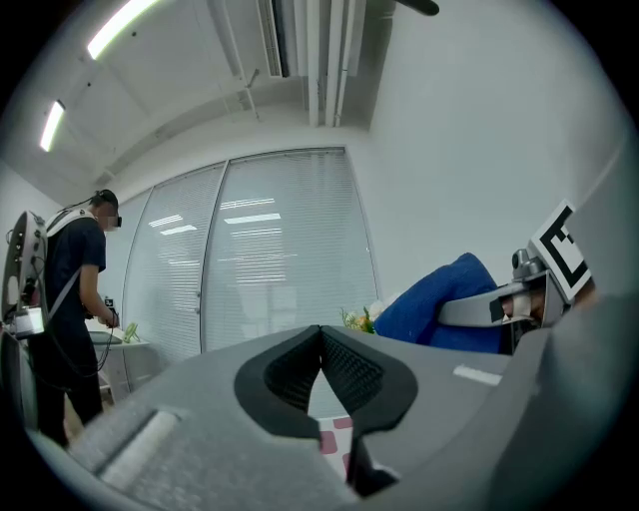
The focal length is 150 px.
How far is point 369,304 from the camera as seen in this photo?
2.625 ft

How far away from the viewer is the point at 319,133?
1261 millimetres

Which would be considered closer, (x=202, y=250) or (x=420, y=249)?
(x=420, y=249)

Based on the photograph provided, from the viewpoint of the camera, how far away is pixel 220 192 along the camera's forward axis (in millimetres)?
1045

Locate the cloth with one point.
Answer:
(435,305)

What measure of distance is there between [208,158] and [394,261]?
6.345 ft

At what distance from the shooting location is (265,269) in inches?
33.66

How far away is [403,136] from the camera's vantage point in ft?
2.45

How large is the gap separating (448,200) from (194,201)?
5.661 feet

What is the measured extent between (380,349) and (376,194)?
1.12 meters

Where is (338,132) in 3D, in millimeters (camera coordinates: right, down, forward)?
(204, -1224, 1271)

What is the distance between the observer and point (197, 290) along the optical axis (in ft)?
2.58

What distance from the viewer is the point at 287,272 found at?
85.2 centimetres

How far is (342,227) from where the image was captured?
3.111 feet

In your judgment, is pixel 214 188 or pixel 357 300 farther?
pixel 214 188

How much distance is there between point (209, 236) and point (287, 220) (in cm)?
57.0

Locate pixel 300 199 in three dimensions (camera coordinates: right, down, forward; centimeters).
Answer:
(-13.1, -38.2, 101.8)

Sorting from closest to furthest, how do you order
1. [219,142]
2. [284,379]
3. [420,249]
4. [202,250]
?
1. [284,379]
2. [420,249]
3. [202,250]
4. [219,142]
